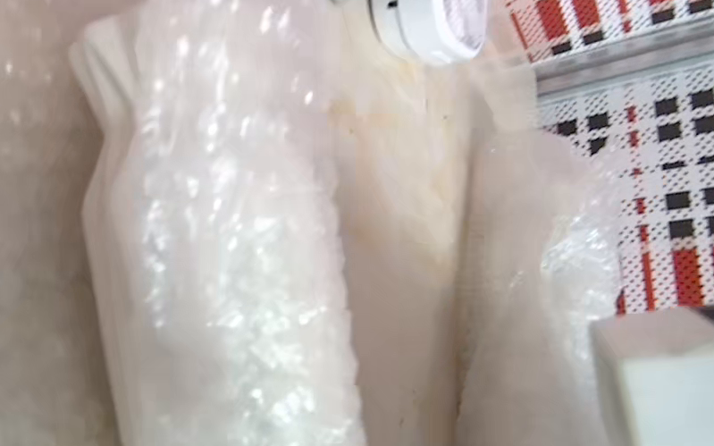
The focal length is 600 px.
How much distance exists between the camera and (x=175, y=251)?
0.126 m

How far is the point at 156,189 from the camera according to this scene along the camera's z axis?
12.6 centimetres

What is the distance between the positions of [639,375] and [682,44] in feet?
2.453

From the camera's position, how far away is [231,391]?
0.132 meters

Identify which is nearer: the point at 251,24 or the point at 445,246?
the point at 251,24

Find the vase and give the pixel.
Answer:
(111, 248)

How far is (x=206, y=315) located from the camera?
129mm

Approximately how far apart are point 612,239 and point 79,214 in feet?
1.209

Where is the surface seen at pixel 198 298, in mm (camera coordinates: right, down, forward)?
(-35, 16, 128)

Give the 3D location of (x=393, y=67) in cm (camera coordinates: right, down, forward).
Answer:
(1.8, -8.8, 38.5)

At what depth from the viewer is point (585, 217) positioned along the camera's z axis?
42.7 centimetres

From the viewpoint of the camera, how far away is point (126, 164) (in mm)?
129

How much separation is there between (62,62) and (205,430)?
0.103m

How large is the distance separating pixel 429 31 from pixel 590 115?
51.5 centimetres

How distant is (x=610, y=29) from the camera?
2.580 feet

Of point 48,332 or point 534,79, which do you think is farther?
point 534,79

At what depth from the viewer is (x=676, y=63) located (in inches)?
31.10

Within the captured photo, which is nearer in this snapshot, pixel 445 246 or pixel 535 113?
pixel 445 246
